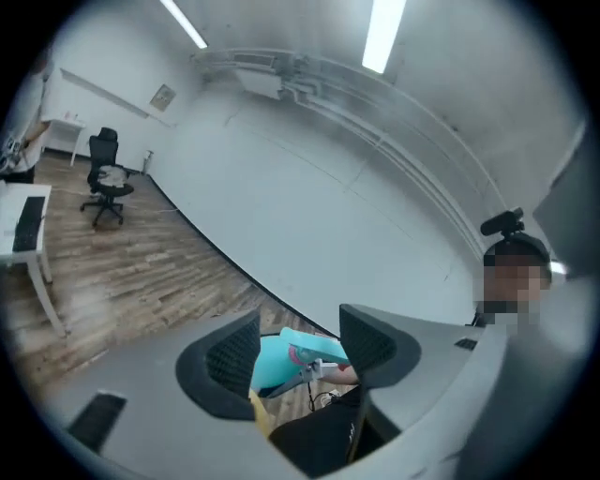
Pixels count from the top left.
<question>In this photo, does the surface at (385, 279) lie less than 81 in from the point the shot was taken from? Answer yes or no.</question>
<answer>No</answer>
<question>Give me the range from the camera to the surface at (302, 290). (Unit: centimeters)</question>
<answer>It's 283 cm away.</answer>
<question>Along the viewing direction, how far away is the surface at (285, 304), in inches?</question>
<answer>It's 113 in away.</answer>
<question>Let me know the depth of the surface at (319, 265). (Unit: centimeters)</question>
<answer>I'd say 275 cm.</answer>
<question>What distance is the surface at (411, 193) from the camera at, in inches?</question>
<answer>96 in, roughly.</answer>
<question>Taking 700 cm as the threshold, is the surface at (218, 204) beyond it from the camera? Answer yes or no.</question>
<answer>No</answer>
